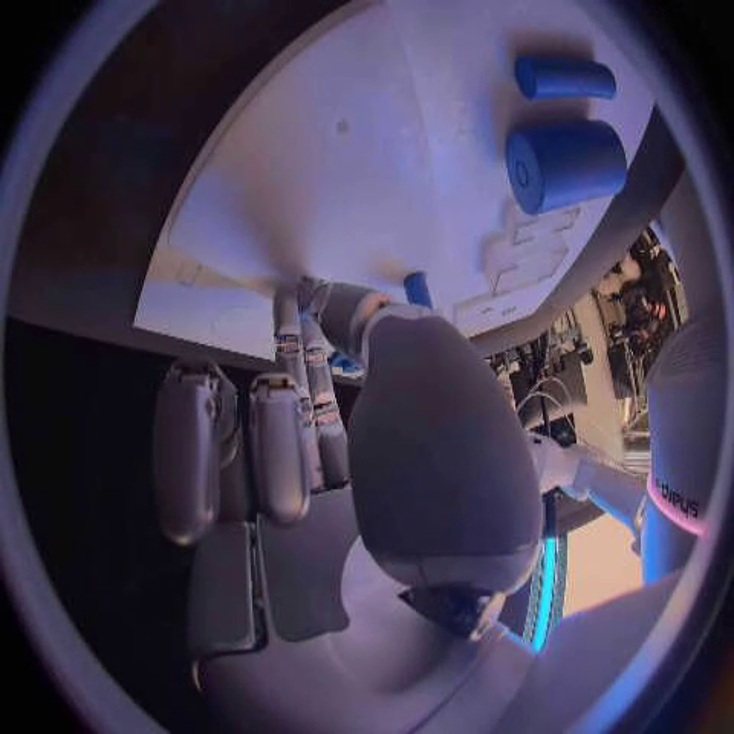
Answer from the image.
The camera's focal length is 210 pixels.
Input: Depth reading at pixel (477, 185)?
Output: I'd say 8.5 centimeters.
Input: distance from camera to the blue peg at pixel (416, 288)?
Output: Close to 12.8 centimeters.
